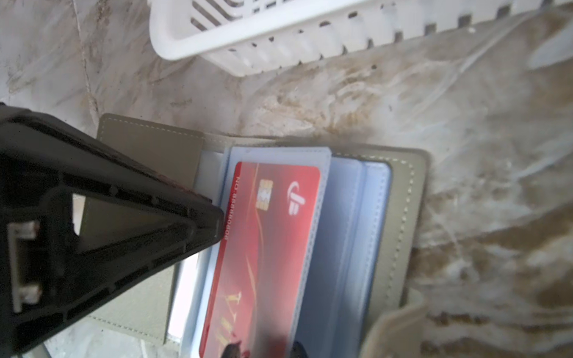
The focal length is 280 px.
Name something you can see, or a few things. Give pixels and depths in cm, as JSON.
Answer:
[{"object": "card holder", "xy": [401, 217], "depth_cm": 10.1}]

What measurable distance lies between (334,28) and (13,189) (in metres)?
0.105

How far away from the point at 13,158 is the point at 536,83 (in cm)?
14.7

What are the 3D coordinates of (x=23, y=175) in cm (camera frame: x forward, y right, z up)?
(7.1, -7.1, 0.1)

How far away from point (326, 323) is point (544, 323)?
0.200ft

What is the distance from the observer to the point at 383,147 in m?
0.109

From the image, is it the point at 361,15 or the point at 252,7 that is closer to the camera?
the point at 361,15

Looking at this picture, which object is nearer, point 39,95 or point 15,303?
point 15,303

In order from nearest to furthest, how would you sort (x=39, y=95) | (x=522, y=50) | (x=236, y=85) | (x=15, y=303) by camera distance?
(x=15, y=303)
(x=522, y=50)
(x=236, y=85)
(x=39, y=95)

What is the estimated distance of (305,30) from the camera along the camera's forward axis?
0.322ft

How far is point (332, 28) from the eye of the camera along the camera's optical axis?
9.9 cm

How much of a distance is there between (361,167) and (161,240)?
0.266ft

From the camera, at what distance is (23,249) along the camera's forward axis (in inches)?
2.96

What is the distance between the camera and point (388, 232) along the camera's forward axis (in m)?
0.102

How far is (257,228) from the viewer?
0.111 metres

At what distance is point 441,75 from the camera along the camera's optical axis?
0.343 feet

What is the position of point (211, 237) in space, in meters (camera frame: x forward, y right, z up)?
(0.118, -0.032, -0.023)

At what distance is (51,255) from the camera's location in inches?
3.23
